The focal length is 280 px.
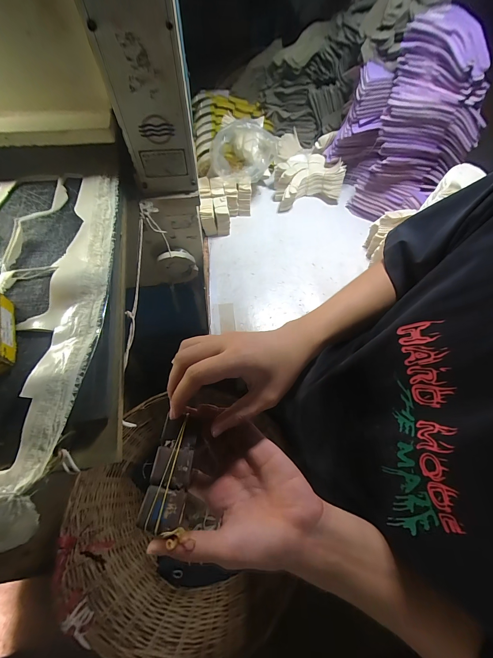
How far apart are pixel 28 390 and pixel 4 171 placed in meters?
0.41

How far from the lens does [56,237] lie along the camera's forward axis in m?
0.44

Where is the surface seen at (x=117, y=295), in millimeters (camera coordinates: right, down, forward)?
(-195, -51, 428)

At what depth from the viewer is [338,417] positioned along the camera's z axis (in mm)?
334

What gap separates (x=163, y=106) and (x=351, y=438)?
51.2cm

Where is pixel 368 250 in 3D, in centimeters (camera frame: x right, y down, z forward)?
(31.5, -20.4, 73.4)

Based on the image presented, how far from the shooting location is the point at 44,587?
1139mm

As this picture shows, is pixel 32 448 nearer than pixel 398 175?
Yes

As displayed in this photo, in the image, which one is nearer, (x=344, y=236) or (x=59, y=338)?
(x=59, y=338)

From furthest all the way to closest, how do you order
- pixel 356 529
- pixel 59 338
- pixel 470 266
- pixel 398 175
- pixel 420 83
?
pixel 398 175
pixel 420 83
pixel 59 338
pixel 356 529
pixel 470 266

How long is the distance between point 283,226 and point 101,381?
0.62 m

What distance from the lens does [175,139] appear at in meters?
0.46

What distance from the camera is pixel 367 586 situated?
23.0 cm

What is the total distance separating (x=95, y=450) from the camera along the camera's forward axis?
1.147ft

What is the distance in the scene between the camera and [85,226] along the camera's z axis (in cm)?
43.9

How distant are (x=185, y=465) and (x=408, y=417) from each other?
0.20 m

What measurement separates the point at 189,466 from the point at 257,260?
58.0 cm

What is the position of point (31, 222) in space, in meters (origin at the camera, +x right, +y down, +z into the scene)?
(-0.337, -0.166, 0.444)

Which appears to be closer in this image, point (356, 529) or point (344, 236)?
point (356, 529)

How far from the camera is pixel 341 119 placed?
0.87 metres

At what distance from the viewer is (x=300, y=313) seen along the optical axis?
66.0 centimetres

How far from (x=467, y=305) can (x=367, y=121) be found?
0.71 m

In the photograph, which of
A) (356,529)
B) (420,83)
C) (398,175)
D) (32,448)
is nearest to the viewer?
(356,529)
